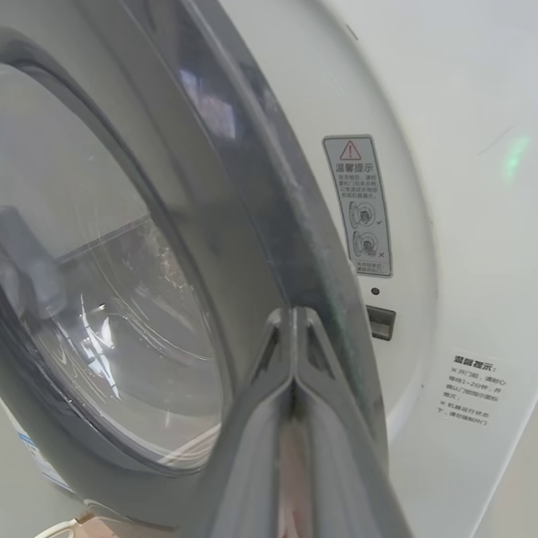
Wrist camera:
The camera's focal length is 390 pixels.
How wide does the hand have to open to take the label located at (x=348, y=149) (cm)?
I'd estimate 2.5 cm.

Where along the depth axis is the label located at (x=348, y=149), counting from the camera (cm)?
21.2 cm or so.

